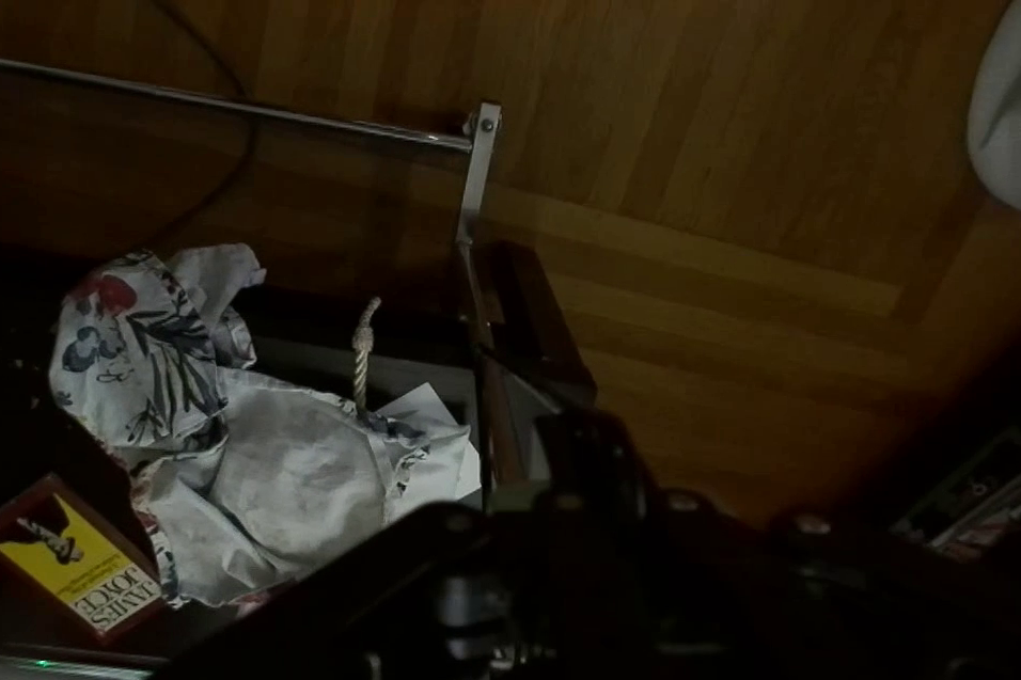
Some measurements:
**Question:** the depth at the yellow book located at [93, 571]?
**Answer:** 80.4 cm.

**Question:** How long would the yellow book located at [93, 571] be if I held it up to a ruler?
**Answer:** 18.7 cm.

